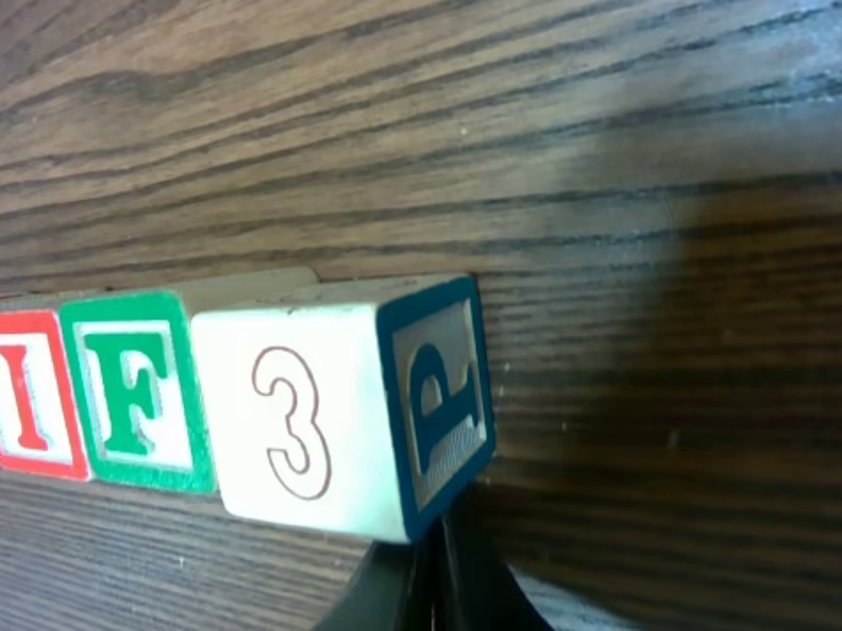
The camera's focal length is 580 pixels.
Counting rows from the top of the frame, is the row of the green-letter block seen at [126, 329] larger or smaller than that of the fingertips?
Smaller.
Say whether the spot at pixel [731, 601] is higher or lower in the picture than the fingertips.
Lower.
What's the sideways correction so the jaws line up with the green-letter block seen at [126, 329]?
Left 44 mm.
